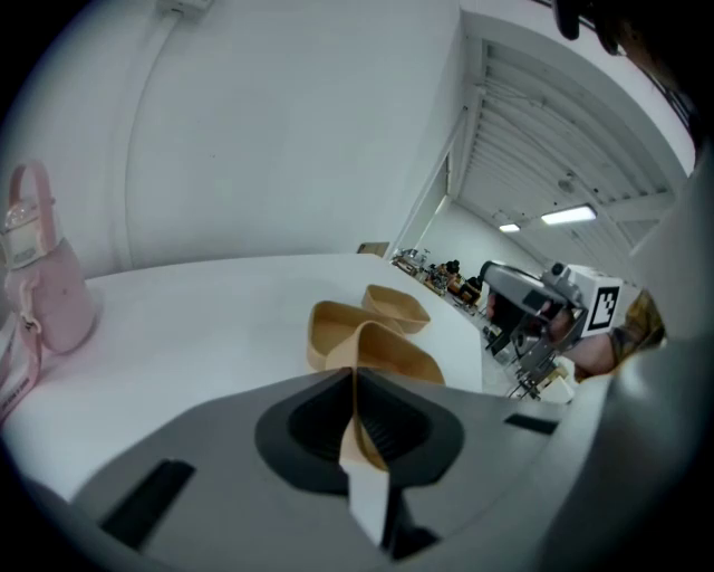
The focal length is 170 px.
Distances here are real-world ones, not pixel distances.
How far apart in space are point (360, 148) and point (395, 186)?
20.63 inches

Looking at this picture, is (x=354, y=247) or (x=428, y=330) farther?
(x=354, y=247)

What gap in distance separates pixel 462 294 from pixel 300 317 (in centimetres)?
518.6

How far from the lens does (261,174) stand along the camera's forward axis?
1.130 feet

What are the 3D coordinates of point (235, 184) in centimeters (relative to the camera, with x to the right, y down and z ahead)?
(-27.9, -23.2, 30.8)

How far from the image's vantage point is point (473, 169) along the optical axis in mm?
2522

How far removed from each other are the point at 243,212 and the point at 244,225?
3.5 centimetres

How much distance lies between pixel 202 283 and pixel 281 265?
19.5 centimetres

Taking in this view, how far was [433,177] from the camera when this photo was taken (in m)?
1.487

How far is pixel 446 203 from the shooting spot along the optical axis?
14.124ft

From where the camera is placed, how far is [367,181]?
2.402ft

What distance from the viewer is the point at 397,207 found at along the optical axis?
128.3 cm

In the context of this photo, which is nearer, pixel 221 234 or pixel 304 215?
pixel 221 234

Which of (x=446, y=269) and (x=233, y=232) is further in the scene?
(x=446, y=269)

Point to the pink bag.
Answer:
(40, 302)

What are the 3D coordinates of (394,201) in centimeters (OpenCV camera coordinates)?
(28.3, -61.4, 115.3)

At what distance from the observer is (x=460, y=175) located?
2.860 meters

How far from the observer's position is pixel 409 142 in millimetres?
798
